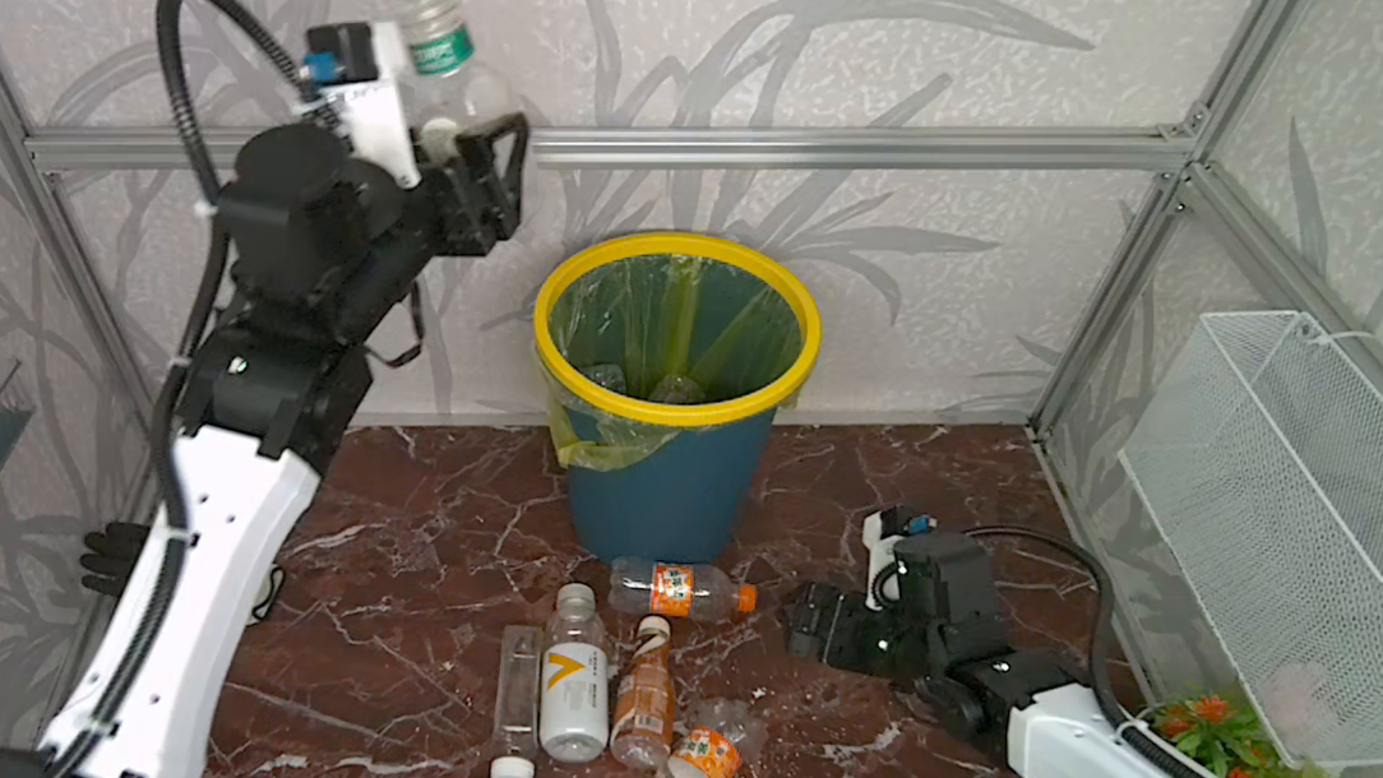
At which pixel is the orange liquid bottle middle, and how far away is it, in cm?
(644, 697), 92.0 cm
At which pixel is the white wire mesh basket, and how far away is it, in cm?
(1341, 542), 65.7 cm
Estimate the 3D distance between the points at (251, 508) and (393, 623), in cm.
58.5
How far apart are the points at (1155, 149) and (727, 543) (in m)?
0.60
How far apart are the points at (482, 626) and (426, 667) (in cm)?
7.5
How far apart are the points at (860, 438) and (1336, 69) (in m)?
0.58
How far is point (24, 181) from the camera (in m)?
0.97
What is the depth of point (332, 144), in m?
0.48
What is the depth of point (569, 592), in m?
1.03
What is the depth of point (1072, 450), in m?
1.25
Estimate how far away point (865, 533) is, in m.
0.83
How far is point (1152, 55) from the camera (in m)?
0.92
